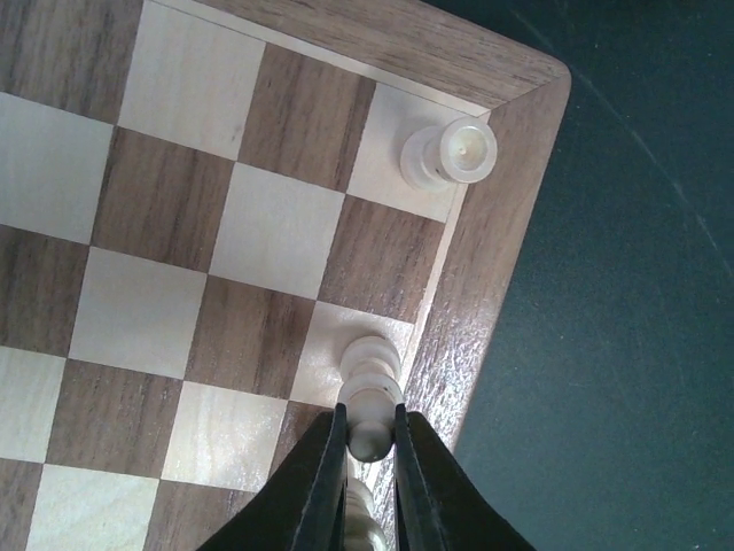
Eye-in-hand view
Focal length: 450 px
Query: Distance of the surface at [489, 269] from the lens (inches)? Format: JSON
Result: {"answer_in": 5.3}
Query: What's the camera's distance to the surface at [93, 204] (inches)? Format: JSON
Result: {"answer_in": 4.4}
Query: Depth to the surface at [184, 262], please. (in inches) Format: JSON
Result: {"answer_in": 4.7}
Query: How far is it from the surface at [489, 269] over to the surface at [93, 204] (inches)? Format: JSON
Result: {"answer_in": 4.3}
Query: At what distance from the camera does the surface at [326, 85] appear (inches)? Format: JSON
Result: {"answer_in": 4.6}
Query: Along the viewing direction, how far away is the surface at [98, 435] (inches)? Format: JSON
Result: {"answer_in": 4.8}
Query: The surface at [271, 147] is how far from the camera (inches)? Format: JSON
Result: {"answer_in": 4.6}
